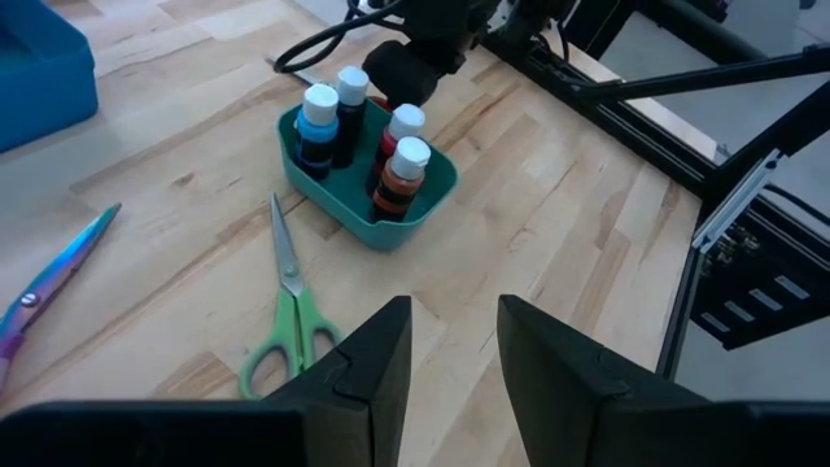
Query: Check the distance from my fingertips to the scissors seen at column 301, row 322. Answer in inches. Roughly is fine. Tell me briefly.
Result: Something like 9 inches.
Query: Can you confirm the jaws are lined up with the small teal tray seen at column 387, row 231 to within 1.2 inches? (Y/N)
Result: N.
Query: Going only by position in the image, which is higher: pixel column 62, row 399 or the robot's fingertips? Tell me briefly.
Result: In the image, the robot's fingertips appear higher than pixel column 62, row 399.
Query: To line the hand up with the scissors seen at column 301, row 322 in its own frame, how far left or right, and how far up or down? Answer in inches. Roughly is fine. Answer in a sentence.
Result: It's 4 inches left and 5 inches down in the gripper's frame.
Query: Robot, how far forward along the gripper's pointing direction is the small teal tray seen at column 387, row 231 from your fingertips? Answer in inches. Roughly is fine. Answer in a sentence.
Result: The small teal tray seen at column 387, row 231 is 9 inches ahead.
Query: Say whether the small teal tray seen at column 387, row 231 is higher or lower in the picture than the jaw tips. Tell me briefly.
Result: In the picture, the small teal tray seen at column 387, row 231 appears higher than the jaw tips.
